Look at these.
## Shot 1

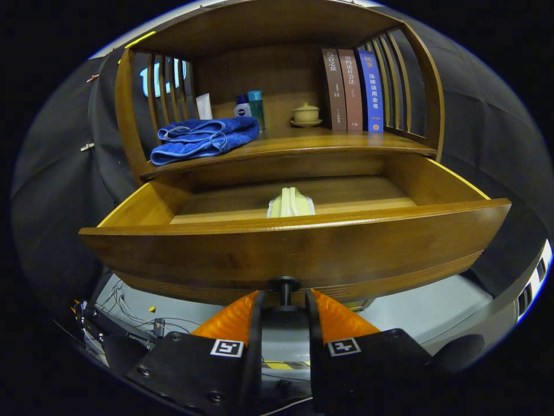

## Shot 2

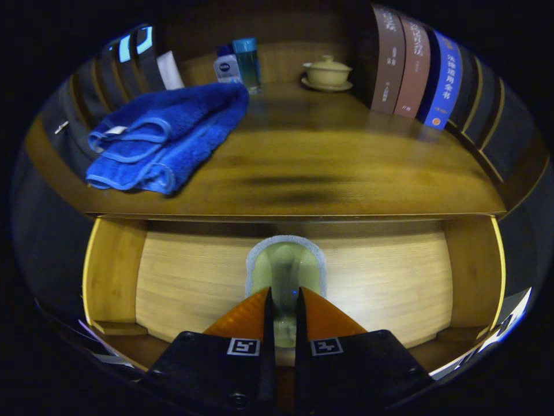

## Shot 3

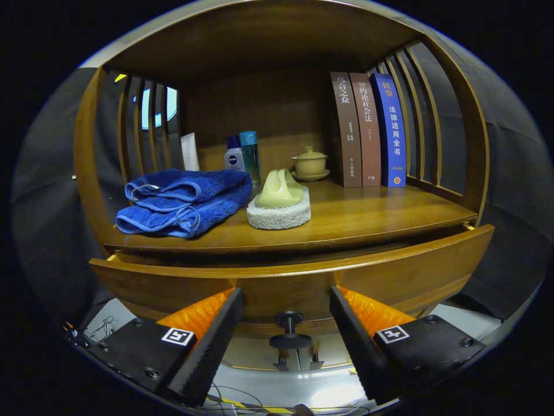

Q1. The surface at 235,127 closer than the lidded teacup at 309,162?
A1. no

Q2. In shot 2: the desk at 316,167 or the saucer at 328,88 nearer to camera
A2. the desk

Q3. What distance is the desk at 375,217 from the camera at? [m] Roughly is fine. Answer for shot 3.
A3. 0.19m

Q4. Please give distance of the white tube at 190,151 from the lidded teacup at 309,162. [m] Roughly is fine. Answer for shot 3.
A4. 0.27m

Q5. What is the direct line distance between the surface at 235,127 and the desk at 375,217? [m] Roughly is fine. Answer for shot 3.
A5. 0.41m

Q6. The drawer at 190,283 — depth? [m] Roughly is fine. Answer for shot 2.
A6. 0.21m

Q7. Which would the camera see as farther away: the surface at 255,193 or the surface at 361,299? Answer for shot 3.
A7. the surface at 255,193

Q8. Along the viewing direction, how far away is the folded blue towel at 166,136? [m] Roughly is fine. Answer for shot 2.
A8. 0.13m

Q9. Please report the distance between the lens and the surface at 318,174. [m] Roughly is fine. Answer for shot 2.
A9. 0.14m

